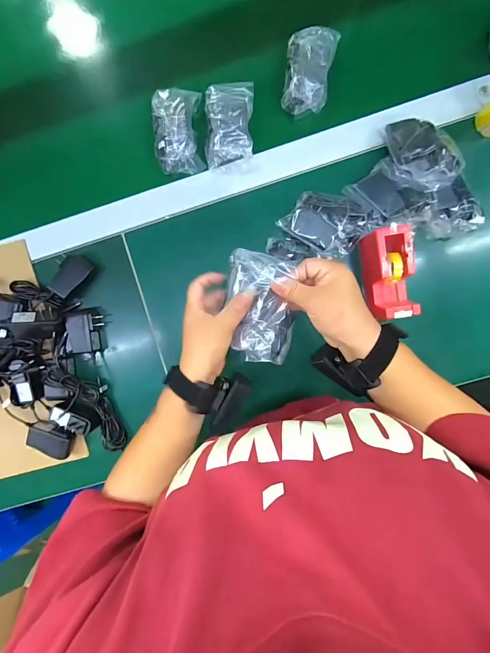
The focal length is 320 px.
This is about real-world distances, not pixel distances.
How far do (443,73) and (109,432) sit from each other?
0.91 m

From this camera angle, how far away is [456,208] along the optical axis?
45.8cm

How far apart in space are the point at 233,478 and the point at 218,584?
6.8 cm

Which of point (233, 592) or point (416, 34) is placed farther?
point (416, 34)

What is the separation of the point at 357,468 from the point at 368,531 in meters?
0.04

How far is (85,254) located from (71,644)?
493 millimetres

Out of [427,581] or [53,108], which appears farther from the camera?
[53,108]

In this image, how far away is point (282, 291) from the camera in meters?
0.33

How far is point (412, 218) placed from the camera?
0.48m

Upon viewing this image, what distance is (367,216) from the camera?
1.612 feet

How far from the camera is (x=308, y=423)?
280mm

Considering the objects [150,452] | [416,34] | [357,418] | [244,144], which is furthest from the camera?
[416,34]

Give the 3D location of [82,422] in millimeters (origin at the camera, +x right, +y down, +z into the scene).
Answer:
(-265, 157, 519)

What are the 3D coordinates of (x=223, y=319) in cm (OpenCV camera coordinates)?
(-2.3, -0.8, 34.0)

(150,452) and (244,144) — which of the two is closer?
(150,452)

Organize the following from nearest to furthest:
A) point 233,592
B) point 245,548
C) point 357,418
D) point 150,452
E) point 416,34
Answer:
point 233,592, point 245,548, point 357,418, point 150,452, point 416,34

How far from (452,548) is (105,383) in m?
0.51

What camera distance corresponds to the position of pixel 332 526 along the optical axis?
0.644 feet

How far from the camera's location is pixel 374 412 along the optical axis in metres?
0.28

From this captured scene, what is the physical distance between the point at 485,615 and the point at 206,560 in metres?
0.14

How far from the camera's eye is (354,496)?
20.8cm

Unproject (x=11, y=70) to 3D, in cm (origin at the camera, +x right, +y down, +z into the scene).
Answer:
(-61.1, -67.0, 83.2)

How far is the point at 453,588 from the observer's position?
0.511 feet
